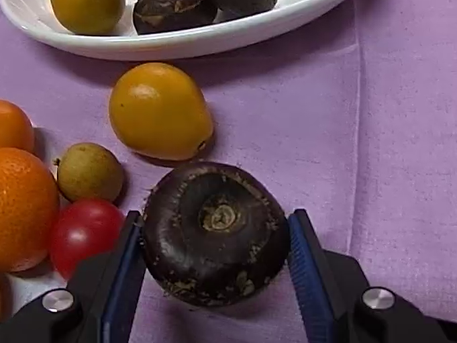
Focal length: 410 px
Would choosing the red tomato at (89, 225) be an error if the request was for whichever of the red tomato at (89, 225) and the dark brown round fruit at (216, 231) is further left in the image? no
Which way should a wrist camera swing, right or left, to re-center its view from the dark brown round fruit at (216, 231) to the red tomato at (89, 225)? left
